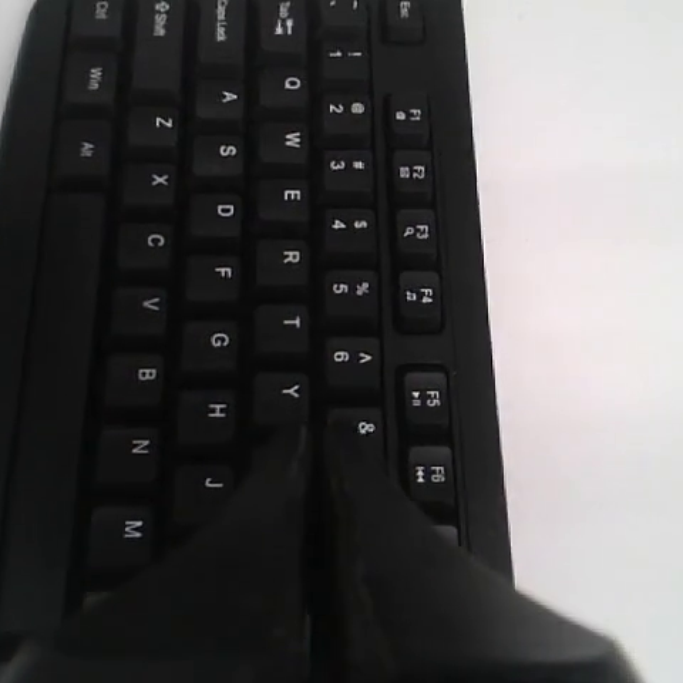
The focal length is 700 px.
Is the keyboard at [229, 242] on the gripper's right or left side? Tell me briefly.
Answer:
The keyboard? left.
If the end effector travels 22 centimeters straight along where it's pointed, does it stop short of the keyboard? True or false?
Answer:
false
